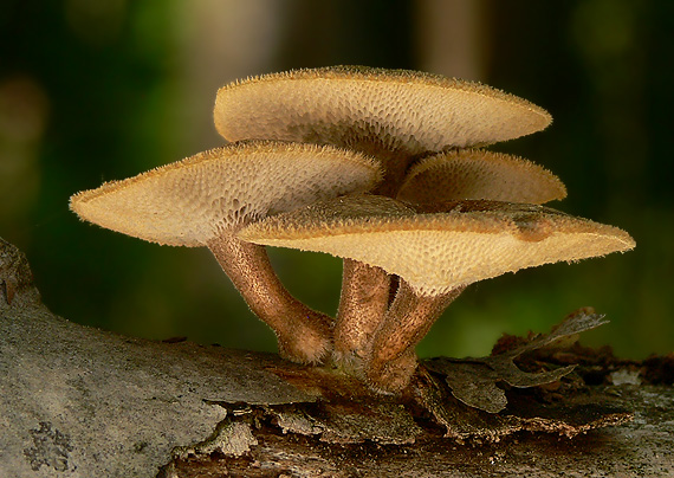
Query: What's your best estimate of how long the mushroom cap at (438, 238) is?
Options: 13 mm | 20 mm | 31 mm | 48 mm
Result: 31 mm
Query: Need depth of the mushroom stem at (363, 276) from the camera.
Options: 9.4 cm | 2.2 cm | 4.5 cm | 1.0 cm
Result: 9.4 cm
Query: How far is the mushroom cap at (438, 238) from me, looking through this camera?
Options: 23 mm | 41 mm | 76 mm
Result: 76 mm
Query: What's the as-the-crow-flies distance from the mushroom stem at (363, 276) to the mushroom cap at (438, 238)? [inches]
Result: 0.7 in.
